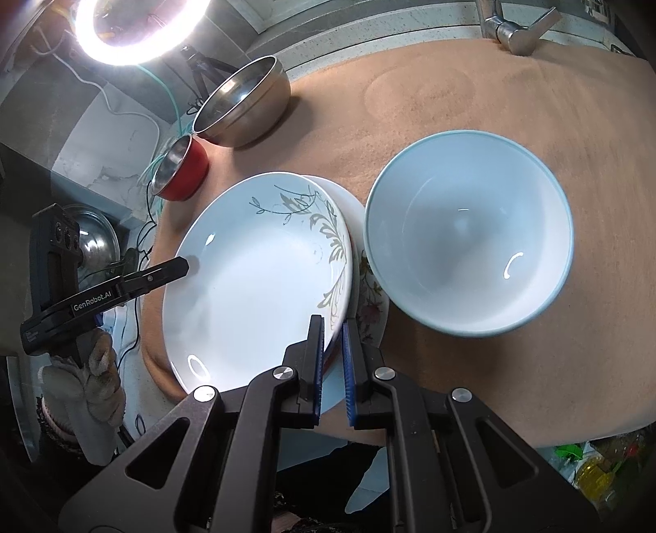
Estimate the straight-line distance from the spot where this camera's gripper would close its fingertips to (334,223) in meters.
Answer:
0.062

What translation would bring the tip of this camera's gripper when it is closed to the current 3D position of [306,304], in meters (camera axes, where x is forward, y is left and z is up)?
(0.032, 0.016, 0.008)

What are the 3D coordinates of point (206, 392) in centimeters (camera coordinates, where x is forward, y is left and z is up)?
(6.4, 3.8, -4.1)

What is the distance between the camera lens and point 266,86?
22.1 cm

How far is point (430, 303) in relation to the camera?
11.2 cm

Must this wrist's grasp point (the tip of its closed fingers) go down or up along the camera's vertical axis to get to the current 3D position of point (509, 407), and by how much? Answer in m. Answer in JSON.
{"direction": "down", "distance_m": 0.057}

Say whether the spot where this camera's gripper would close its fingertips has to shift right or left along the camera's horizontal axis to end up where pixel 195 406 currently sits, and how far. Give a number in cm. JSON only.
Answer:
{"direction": "left", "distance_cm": 4.0}

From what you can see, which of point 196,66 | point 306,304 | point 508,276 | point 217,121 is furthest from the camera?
point 196,66

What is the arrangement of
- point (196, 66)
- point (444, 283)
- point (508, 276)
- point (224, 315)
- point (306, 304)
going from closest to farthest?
point (508, 276) → point (444, 283) → point (306, 304) → point (224, 315) → point (196, 66)

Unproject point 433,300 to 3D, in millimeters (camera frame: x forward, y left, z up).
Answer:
(115, -50, -20)

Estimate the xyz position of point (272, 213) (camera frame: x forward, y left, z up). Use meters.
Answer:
(0.195, 0.046, 0.037)

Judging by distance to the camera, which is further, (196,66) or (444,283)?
(196,66)

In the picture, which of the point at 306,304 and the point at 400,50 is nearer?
the point at 306,304

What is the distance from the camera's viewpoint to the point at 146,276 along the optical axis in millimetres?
165

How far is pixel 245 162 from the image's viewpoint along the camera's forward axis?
29.3cm

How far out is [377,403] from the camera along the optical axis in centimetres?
6.9

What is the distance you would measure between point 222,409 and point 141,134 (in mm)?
756

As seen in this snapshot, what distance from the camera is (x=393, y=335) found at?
15.8cm

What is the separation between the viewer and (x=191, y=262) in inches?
8.29

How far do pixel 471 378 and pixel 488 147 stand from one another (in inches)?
5.38

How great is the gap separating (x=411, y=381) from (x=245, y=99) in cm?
27.8

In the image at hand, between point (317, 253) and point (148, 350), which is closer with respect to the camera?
point (317, 253)

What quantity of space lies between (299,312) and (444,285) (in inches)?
3.62

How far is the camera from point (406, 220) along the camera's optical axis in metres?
0.134

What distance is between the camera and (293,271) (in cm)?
17.6

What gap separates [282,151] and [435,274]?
21.6 centimetres

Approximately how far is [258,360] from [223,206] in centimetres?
13.2
